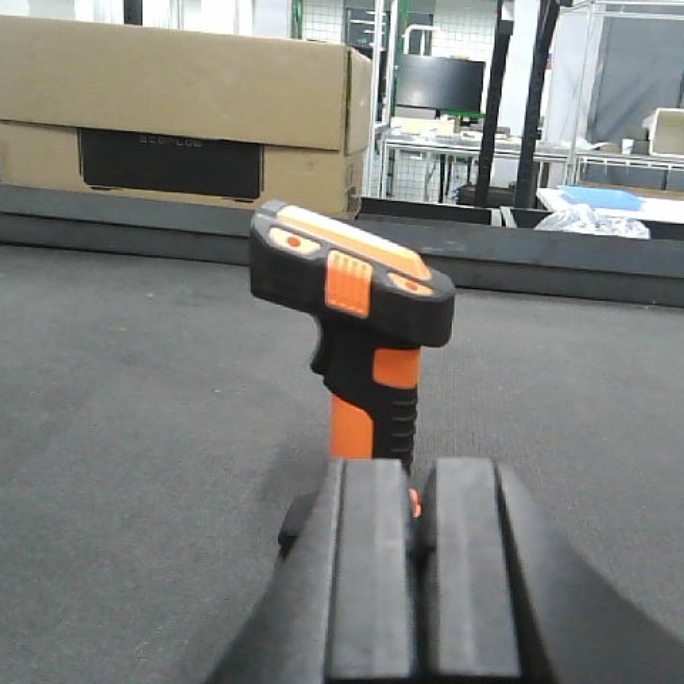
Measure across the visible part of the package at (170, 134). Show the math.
Actual span ≈ 21.3 cm
Edge pixels: (164, 198), (180, 32)
Apparent span = √((180 - 164)² + (198 - 32)²) = 167 px
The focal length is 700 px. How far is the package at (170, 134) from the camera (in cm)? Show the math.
Distance from the camera = focal length × actual span / apparent span = 700 × 21.3 / 167 = 89.3 cm
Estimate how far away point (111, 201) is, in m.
0.94
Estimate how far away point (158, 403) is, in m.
0.54
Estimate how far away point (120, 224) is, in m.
0.95
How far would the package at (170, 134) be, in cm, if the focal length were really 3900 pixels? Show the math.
Distance from the camera = focal length × actual span / apparent span = 3900 × 21.3 / 167 = 497.4 cm
